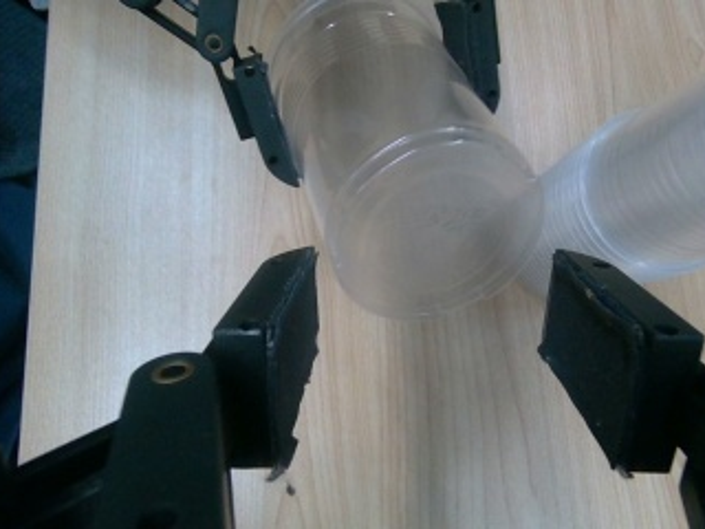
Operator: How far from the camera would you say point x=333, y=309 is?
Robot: 260 millimetres
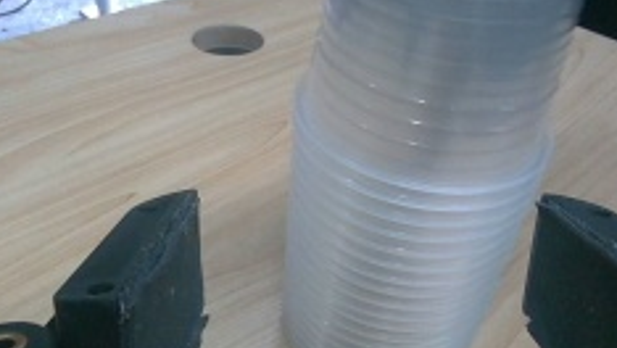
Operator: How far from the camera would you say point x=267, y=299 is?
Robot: 221 millimetres
